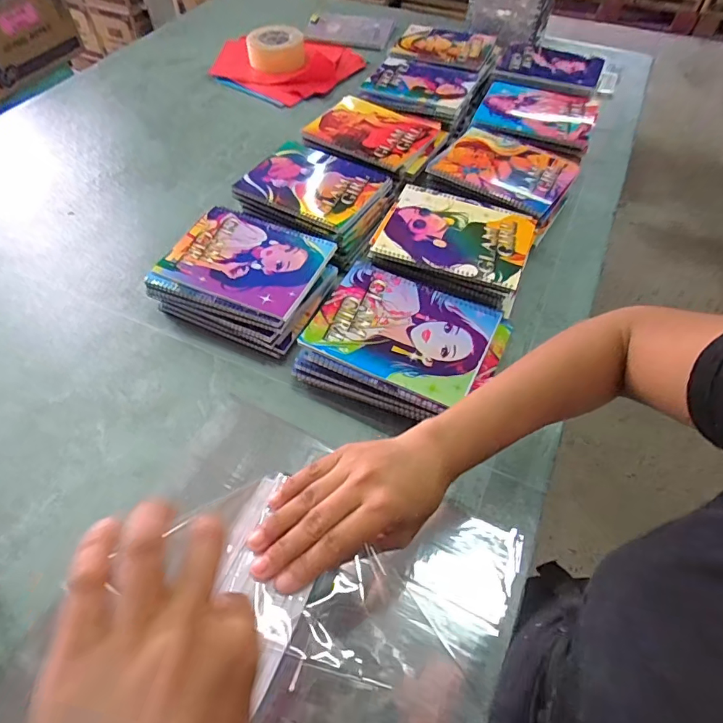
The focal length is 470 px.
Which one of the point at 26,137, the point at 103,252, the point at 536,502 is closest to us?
the point at 536,502

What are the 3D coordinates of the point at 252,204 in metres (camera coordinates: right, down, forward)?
(-0.168, -0.242, 0.712)

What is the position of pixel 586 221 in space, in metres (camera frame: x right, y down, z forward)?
(0.382, -0.238, 0.784)

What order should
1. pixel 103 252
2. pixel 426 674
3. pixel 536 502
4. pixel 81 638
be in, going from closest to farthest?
1. pixel 81 638
2. pixel 426 674
3. pixel 536 502
4. pixel 103 252

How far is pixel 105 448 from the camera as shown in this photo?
551 millimetres

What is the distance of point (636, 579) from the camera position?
0.262 m

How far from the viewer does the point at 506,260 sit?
629 mm

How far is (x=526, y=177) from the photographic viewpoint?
73.3 cm

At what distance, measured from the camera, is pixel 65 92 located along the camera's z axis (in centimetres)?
106.9

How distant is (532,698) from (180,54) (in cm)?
154.3

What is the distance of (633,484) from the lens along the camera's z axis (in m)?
1.482

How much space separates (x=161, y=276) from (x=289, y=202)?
21.8 cm

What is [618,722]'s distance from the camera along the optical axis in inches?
9.10

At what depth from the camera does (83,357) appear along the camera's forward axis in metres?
0.628

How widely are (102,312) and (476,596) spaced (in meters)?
0.617

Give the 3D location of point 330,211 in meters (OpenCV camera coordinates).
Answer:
(-0.046, -0.222, 0.684)

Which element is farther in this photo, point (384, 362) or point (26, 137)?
point (26, 137)

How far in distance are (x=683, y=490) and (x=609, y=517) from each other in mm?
234

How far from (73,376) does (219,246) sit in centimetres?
25.5

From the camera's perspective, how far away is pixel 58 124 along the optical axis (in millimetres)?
998

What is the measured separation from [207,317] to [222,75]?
86.9 cm

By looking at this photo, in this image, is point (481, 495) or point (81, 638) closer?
point (81, 638)
